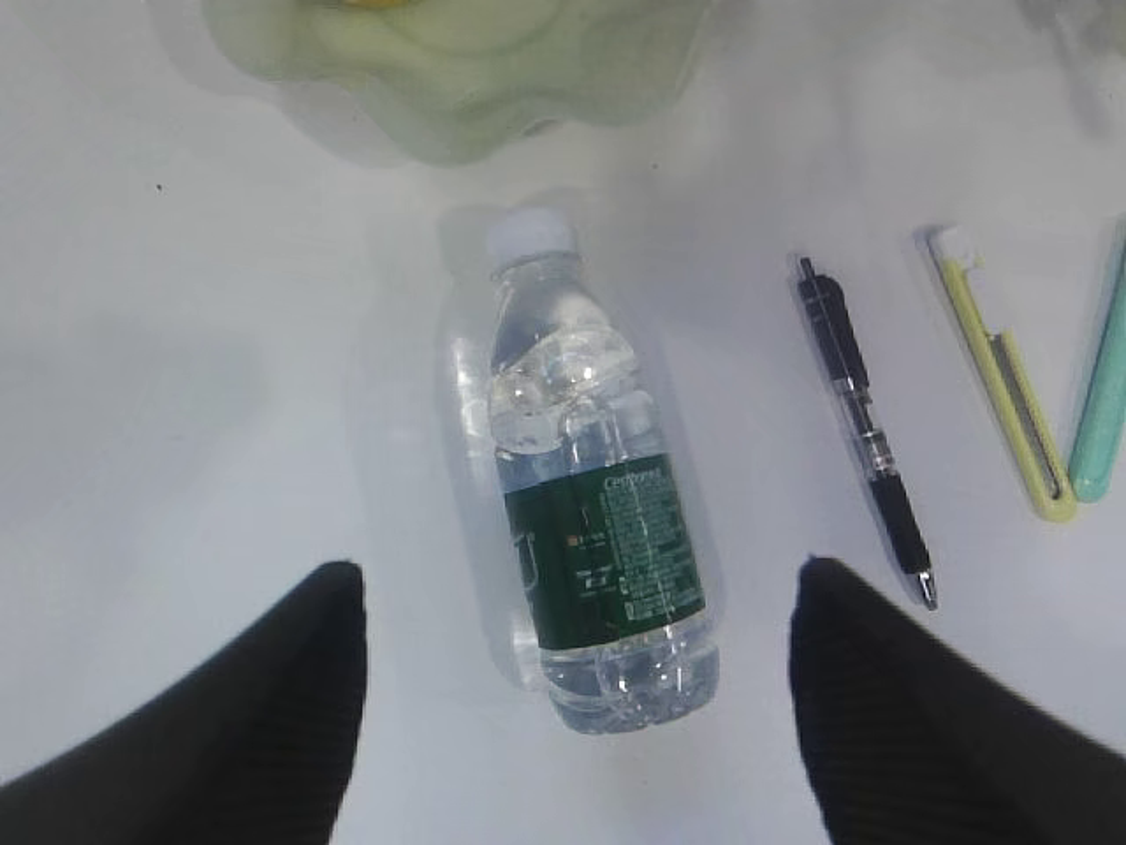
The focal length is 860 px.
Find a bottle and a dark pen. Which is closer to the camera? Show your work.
Bottle: pixel (600, 536), depth ≈ 27.4 cm
Dark pen: pixel (822, 298), depth ≈ 34.8 cm
Comparison: 27.4 < 34.8
Closer: bottle
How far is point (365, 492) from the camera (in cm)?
32.3
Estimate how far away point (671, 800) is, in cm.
32.1
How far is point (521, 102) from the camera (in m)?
0.35
